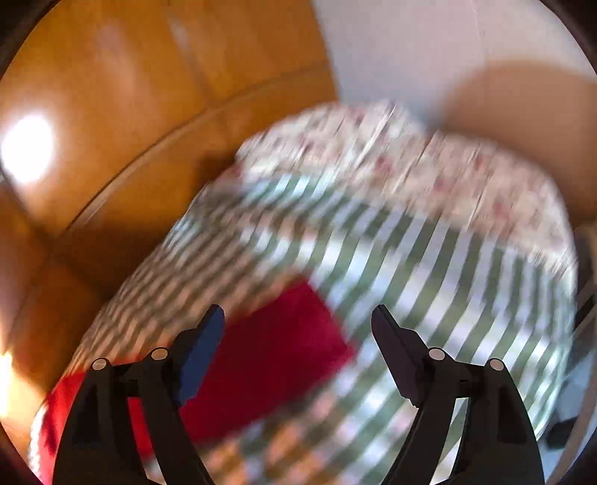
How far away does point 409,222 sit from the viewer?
252mm

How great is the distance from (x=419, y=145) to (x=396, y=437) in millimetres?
447

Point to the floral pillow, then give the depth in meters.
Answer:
(410,175), 0.315 meters

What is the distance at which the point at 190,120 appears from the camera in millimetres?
345

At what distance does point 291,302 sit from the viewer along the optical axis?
229mm

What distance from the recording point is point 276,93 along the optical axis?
439 mm

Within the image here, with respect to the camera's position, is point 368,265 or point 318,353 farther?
point 368,265

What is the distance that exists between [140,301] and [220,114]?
14.50 inches

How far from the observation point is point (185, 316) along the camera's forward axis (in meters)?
0.248

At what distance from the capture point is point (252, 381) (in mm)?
184

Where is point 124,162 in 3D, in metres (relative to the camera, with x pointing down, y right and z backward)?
(-0.152, -0.301, -0.292)

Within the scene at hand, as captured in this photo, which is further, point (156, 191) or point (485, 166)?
point (156, 191)

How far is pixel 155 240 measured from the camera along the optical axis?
39.5cm

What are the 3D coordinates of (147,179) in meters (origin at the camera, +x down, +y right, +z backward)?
(-0.129, -0.274, -0.338)

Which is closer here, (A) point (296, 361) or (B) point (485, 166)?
(A) point (296, 361)

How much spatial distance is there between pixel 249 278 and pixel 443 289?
20.7 centimetres

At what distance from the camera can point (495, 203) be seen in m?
0.230

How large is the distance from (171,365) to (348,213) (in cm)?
25.6
